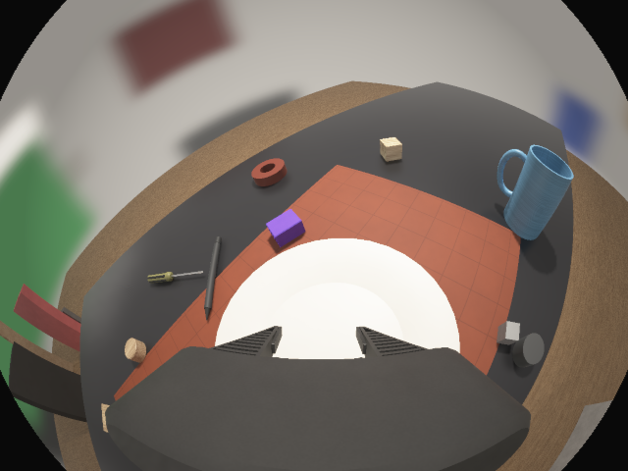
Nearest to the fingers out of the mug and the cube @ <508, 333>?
The cube

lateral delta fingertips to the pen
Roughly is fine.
15 cm to the left

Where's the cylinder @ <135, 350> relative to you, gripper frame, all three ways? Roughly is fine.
26 cm to the left; 9 cm down; 5 cm forward

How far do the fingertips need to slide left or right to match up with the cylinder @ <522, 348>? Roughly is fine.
20 cm to the right

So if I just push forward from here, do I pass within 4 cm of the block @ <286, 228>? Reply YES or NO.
NO

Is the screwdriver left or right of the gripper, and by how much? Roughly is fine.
24 cm to the left

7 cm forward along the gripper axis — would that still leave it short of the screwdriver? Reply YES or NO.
YES

